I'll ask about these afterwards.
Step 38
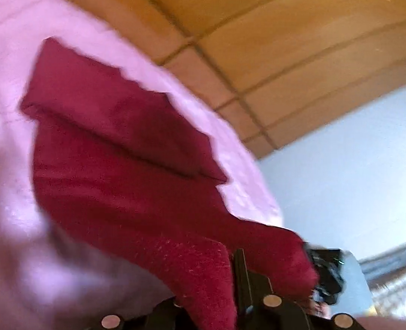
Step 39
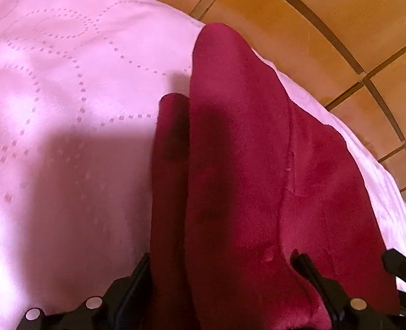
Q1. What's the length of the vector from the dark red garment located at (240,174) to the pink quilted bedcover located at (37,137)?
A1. 11.0 cm

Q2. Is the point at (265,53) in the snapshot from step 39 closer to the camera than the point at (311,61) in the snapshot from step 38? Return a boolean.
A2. true

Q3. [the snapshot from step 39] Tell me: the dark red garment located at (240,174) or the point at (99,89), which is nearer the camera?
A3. the dark red garment located at (240,174)

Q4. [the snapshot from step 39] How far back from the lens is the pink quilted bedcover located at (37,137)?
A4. 10.3 cm

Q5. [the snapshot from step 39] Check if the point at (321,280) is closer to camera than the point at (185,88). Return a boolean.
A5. true

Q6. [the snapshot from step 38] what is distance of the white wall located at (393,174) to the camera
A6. 114.0 cm

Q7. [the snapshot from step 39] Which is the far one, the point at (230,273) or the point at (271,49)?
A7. the point at (271,49)

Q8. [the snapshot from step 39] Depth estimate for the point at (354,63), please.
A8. 40.4 cm

